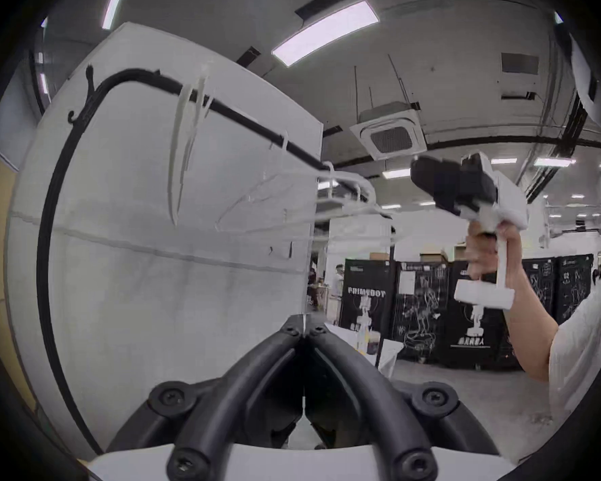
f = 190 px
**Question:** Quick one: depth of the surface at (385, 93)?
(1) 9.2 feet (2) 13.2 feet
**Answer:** 1

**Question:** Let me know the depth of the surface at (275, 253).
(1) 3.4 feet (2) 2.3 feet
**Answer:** 2

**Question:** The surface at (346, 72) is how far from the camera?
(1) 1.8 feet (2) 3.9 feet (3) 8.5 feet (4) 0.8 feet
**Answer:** 3

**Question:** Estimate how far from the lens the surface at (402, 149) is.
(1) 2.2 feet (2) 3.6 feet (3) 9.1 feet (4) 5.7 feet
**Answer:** 3

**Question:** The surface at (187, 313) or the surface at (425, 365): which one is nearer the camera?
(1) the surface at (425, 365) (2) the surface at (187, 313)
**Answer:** 2

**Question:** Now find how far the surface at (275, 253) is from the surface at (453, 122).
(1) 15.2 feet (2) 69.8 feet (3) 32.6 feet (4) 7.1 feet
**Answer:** 1

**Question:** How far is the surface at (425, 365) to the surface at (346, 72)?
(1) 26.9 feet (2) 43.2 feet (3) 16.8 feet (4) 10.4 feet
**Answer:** 3

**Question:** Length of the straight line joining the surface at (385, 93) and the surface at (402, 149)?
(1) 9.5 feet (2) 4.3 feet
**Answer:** 2

